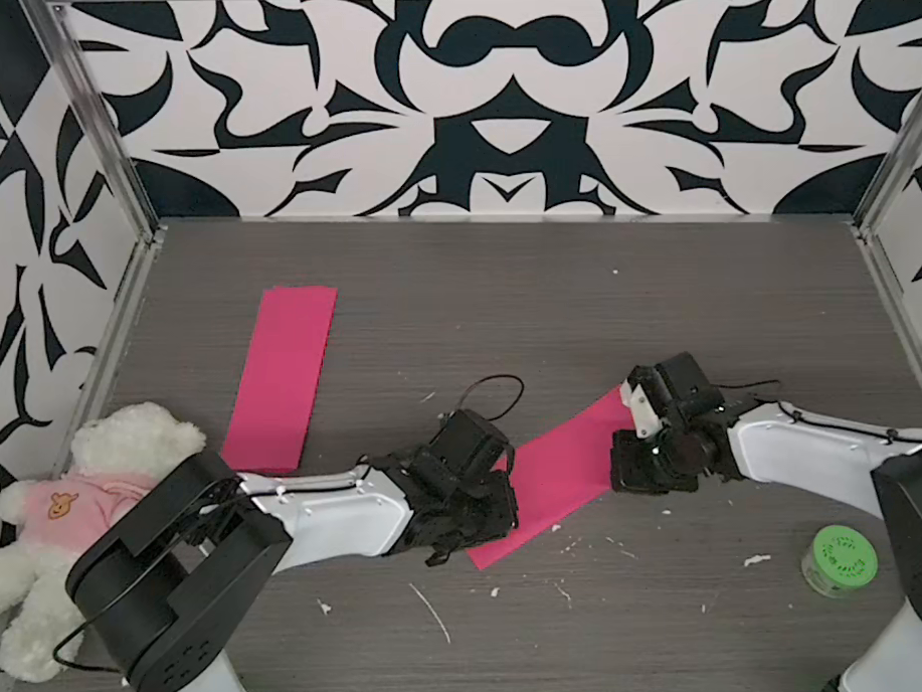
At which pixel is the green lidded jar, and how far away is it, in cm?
(832, 565), 83.6 cm
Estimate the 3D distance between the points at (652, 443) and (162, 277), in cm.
79.6
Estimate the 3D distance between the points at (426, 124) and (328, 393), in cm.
42.1
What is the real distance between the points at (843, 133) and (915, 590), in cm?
81.9
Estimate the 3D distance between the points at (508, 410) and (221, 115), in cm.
64.3
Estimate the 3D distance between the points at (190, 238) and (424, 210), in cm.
38.0
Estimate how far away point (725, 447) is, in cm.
68.7
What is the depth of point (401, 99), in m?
1.104
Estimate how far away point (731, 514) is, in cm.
93.1
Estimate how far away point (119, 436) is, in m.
0.873
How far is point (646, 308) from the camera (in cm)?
112.5
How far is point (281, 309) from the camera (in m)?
1.108
